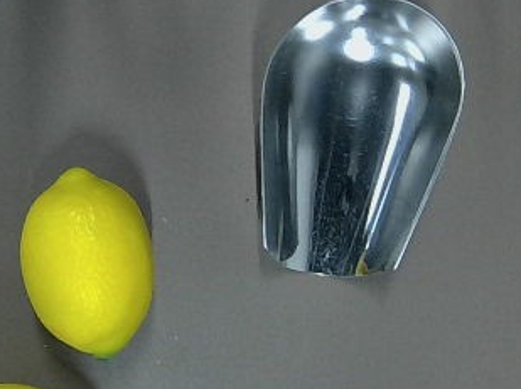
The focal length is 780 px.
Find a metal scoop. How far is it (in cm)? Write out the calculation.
Location: (363, 79)
Endpoints: (309, 14), (460, 68)
Span in pixels = √((460 − 309)² + (68 − 14)²) = 160 px
Real span ≈ 7.7 cm
Distance from the camera = focal length × real span / span in pixels = 780 × 7.7 / 160 = 37.5 cm
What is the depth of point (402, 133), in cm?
38.7
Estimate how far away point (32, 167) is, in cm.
41.8
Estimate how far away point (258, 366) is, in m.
0.420
